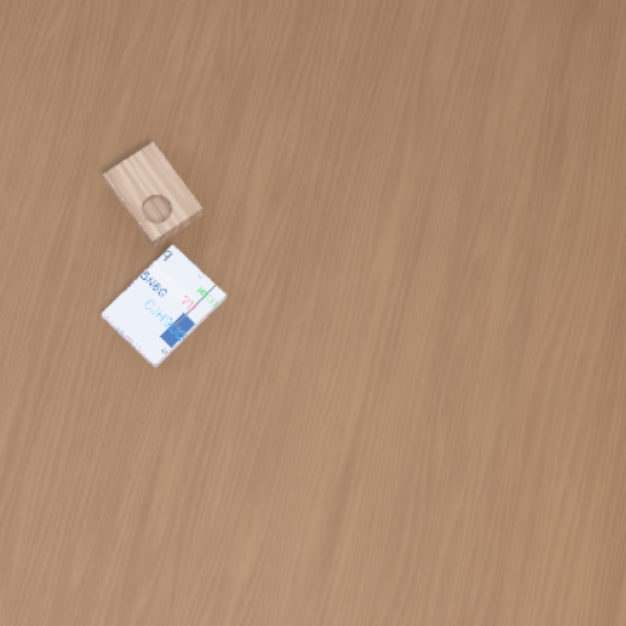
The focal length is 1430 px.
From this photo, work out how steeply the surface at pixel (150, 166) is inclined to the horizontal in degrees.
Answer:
0
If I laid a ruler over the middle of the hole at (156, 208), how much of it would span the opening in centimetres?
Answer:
2.4
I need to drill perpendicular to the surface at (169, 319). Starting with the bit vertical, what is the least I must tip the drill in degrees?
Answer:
0
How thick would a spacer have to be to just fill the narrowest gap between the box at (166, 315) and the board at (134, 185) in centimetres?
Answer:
0.8
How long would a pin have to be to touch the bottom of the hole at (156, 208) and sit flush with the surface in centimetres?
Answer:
1.0
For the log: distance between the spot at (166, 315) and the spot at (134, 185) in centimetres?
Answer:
10.7
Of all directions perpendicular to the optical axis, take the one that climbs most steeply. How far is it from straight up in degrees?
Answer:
74
